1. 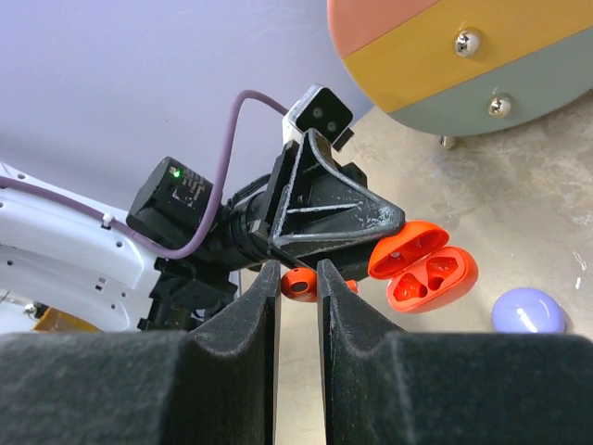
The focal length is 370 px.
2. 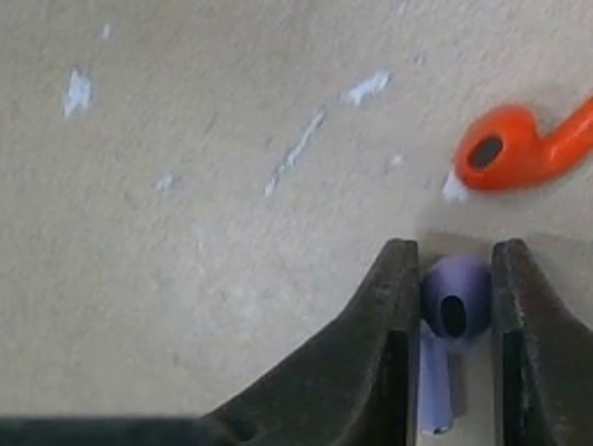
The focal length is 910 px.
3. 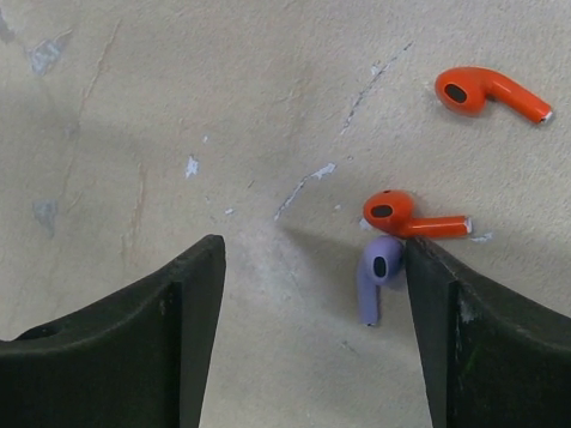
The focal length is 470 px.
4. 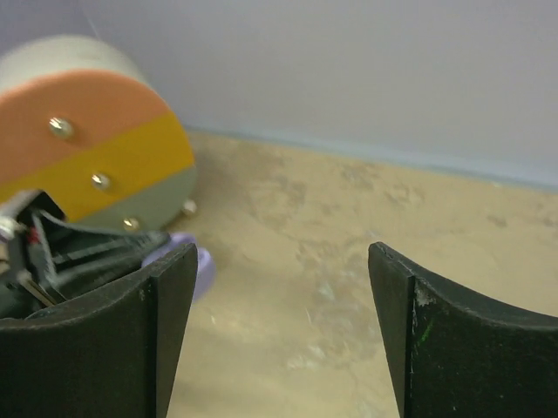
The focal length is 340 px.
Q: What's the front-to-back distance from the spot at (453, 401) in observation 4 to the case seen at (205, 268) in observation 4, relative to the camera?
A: approx. 18.8 cm
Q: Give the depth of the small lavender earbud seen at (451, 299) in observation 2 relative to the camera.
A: approx. 14.9 cm
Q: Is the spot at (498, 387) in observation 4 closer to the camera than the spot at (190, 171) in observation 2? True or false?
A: true
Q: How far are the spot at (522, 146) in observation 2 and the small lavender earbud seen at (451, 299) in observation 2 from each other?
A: approx. 2.8 cm
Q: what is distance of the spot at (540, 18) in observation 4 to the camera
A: approx. 35.6 cm
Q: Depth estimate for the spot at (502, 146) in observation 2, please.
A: approx. 13.9 cm
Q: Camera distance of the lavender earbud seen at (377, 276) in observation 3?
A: approx. 15.1 cm
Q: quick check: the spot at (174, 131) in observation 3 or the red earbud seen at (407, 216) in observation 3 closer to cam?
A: the red earbud seen at (407, 216) in observation 3
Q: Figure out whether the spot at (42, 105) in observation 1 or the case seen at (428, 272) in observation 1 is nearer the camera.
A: the case seen at (428, 272) in observation 1
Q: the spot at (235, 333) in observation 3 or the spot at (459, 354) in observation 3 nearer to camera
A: the spot at (459, 354) in observation 3
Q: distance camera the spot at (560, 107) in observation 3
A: approx. 12.6 cm
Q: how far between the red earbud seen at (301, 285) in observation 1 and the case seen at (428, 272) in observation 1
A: approx. 7.4 cm
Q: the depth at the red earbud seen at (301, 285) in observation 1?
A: approx. 15.3 cm
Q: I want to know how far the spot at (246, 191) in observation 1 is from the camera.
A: approx. 31.3 cm
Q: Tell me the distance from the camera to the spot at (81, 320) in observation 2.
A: approx. 18.2 cm
